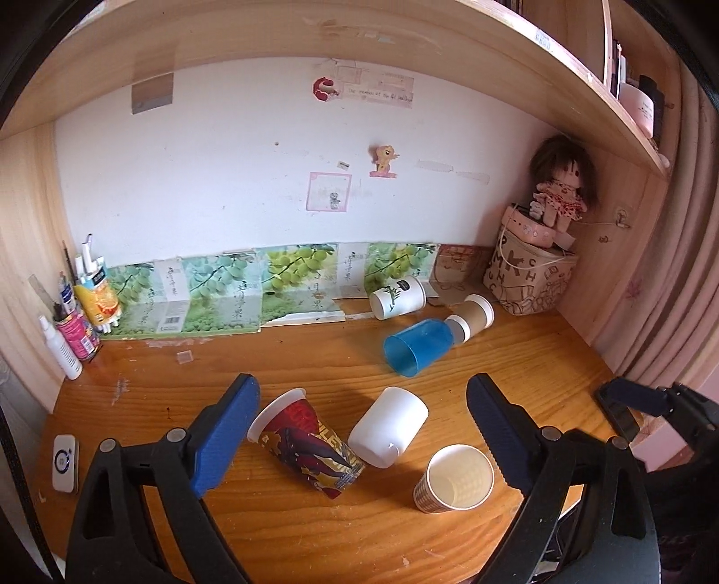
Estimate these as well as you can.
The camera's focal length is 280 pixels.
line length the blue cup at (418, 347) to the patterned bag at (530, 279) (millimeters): 322
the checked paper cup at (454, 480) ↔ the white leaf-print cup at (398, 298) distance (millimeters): 310
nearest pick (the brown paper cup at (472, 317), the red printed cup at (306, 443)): red printed cup
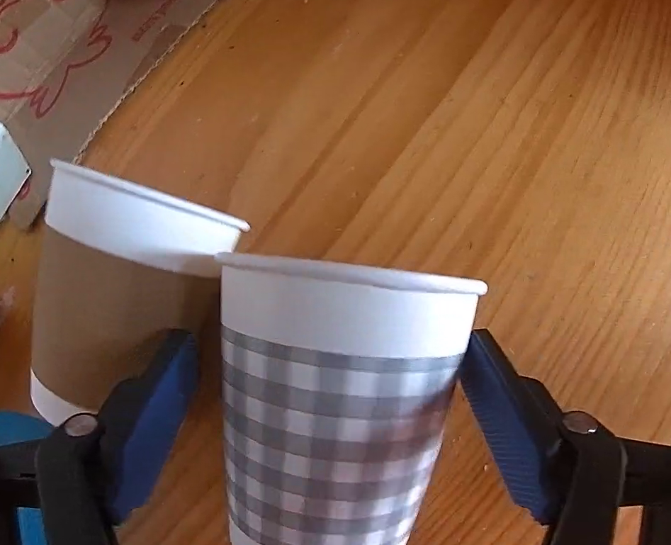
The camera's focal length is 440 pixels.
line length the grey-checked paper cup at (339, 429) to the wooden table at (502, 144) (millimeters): 119
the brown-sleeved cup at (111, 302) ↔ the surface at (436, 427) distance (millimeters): 90
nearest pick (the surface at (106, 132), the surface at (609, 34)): surface at (609, 34)
